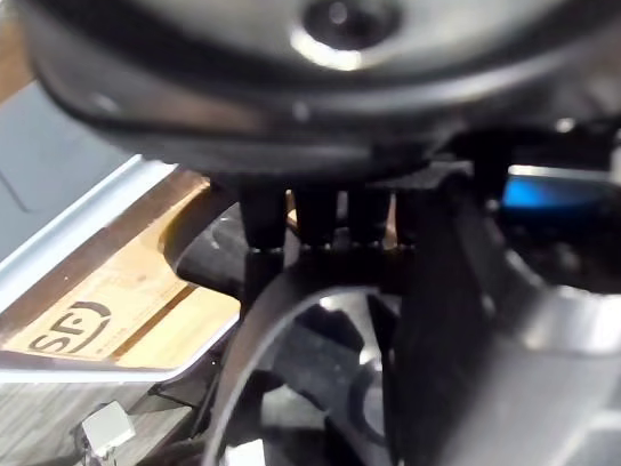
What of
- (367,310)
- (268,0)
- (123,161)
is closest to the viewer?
(268,0)

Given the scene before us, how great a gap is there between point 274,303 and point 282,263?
0.028m

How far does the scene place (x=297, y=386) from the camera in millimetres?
112

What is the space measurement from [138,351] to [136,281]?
0.127 m

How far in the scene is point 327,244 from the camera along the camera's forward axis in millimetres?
115

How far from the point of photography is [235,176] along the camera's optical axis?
7.2cm

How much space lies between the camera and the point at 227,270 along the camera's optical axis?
0.500 m

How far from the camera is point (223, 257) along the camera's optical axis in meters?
0.488

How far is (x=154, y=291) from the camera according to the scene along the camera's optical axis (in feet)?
1.575

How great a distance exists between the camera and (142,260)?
43.9cm

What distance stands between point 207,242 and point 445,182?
0.434 metres

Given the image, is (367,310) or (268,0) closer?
(268,0)

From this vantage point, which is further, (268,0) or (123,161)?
(123,161)

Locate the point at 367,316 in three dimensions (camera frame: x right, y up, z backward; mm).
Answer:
(18, -27, -107)

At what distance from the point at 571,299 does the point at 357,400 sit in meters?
0.088

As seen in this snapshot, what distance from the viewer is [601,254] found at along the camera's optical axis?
0.044 metres

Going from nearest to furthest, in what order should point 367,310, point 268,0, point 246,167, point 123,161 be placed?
point 268,0 → point 246,167 → point 367,310 → point 123,161

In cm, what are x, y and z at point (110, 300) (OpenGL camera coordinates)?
(-24.2, -8.4, -43.8)

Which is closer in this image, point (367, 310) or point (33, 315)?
point (367, 310)

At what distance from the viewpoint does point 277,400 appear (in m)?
0.112

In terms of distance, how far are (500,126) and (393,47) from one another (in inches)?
0.74

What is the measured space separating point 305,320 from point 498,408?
68 mm

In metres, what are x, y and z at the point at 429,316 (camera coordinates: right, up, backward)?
(0.023, -0.016, -0.062)
